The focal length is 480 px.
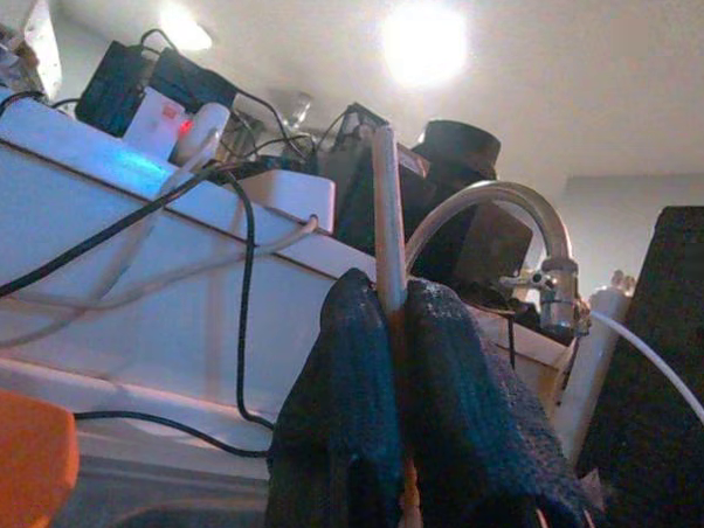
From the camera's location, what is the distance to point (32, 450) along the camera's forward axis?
0.25 metres

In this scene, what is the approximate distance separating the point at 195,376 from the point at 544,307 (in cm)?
32.3

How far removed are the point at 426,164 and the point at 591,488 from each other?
1.517 ft

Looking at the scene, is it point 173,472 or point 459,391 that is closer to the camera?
point 459,391

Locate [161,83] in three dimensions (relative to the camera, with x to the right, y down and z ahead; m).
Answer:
(-0.183, -0.174, 0.448)

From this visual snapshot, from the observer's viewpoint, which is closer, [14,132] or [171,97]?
[14,132]

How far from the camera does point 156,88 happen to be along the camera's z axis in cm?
44.6

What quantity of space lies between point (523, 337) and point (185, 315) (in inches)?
17.37

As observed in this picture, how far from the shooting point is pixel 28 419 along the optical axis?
270 millimetres

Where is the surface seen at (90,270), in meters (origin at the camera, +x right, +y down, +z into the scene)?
(-0.221, 0.006, 0.393)

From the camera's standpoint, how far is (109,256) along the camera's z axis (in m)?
0.40

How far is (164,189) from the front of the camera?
15.43 inches

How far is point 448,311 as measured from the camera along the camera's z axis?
7.7cm

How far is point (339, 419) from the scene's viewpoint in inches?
2.38

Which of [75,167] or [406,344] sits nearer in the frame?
[406,344]

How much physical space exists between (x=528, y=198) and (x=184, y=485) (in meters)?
0.37

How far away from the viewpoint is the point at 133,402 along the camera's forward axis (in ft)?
1.38

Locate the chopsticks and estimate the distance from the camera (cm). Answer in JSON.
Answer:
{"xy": [385, 215], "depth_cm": 10.2}
